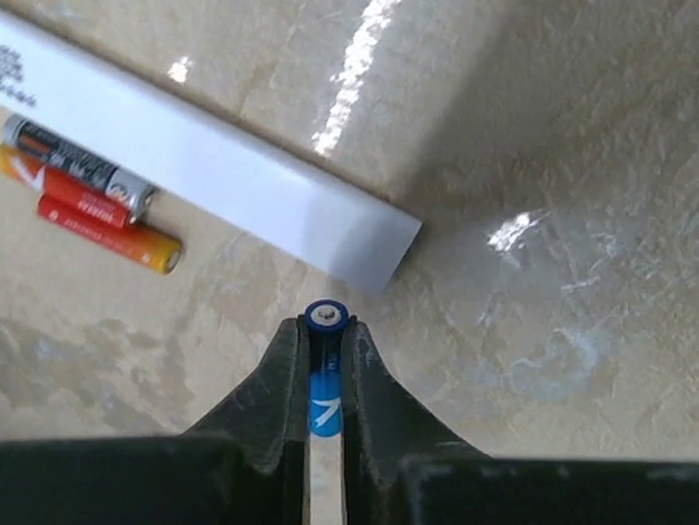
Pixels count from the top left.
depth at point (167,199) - 6.5 inches
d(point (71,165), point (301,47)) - 3.0 inches
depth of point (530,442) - 7.1 inches
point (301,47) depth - 4.7 inches
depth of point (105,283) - 8.2 inches
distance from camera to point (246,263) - 6.8 inches
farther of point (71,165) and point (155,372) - Point (155,372)
